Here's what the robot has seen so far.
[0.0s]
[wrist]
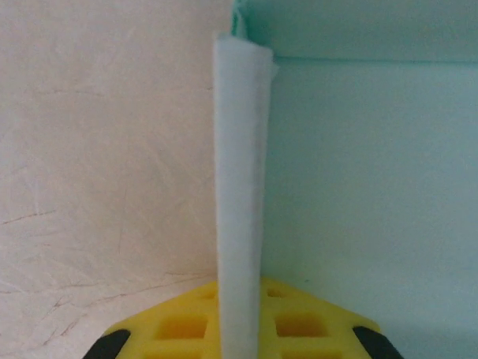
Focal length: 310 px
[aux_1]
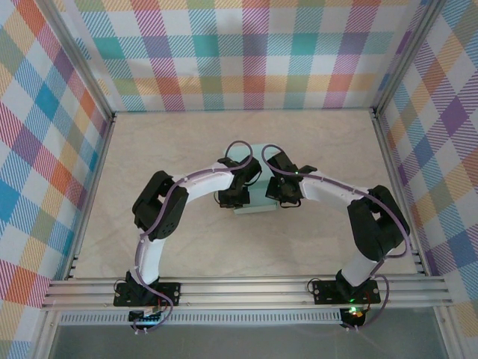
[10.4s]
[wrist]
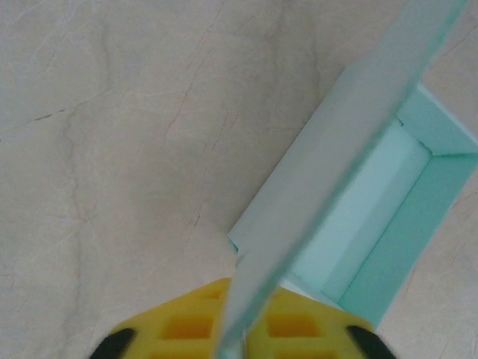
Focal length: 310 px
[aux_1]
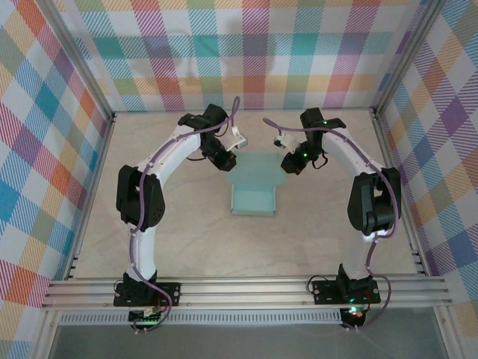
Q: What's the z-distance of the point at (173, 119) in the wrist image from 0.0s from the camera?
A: Along the camera's viewing axis, the point at (173, 119) in the wrist image from 0.0s is 7.8cm out.
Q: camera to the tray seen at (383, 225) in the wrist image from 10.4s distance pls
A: Seen from the camera, the tray seen at (383, 225) in the wrist image from 10.4s lies at a depth of 23.4cm.
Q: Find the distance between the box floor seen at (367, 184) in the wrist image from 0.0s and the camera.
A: The camera is separated from the box floor seen at (367, 184) in the wrist image from 0.0s by 8.1cm.
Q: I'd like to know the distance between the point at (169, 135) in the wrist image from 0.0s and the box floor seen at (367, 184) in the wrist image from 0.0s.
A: A string stretched from the point at (169, 135) in the wrist image from 0.0s to the box floor seen at (367, 184) in the wrist image from 0.0s would measure 5.3cm.
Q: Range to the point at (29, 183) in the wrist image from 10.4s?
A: The point at (29, 183) in the wrist image from 10.4s lies at roughly 18.9cm from the camera.
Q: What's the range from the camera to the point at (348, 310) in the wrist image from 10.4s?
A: Along the camera's viewing axis, the point at (348, 310) in the wrist image from 10.4s is 22.3cm out.
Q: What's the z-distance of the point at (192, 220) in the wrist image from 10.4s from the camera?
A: The range from the camera to the point at (192, 220) in the wrist image from 10.4s is 21.1cm.
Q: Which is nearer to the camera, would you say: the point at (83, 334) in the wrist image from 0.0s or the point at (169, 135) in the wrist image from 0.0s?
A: Weighing the point at (83, 334) in the wrist image from 0.0s against the point at (169, 135) in the wrist image from 0.0s for camera distance, the nearer is the point at (169, 135) in the wrist image from 0.0s.
